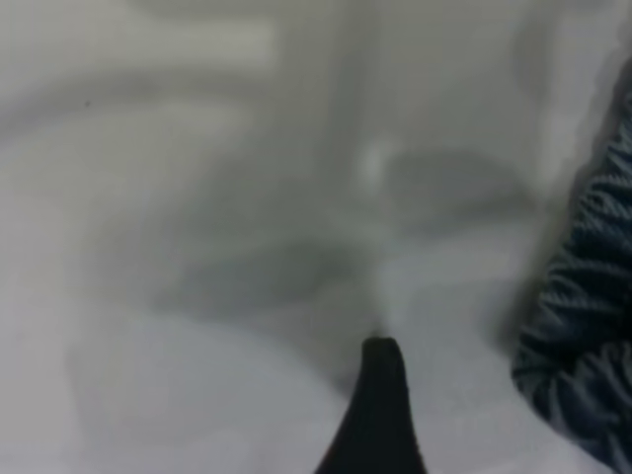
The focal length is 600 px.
Measured from the camera, the surface at (461, 266) is 12 centimeters away.
From where the picture was taken, the surface at (338, 102) is about 11 centimeters away.
Looking through the camera, the surface at (112, 292) is about 11 centimeters away.
Between the surface at (461, 266) and the surface at (202, 166), the distance is 5 centimeters.
